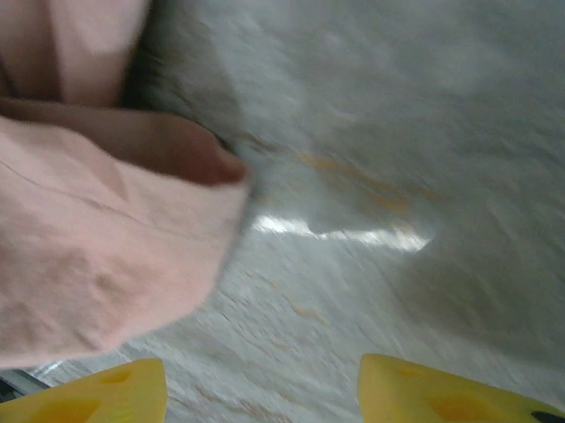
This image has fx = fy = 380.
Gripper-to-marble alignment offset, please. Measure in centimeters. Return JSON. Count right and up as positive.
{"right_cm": 2.9, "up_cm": 5.8}

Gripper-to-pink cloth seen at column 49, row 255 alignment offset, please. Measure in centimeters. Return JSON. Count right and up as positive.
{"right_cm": -7.9, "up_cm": 0.4}

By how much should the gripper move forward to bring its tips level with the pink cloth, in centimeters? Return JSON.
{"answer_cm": 5.4}

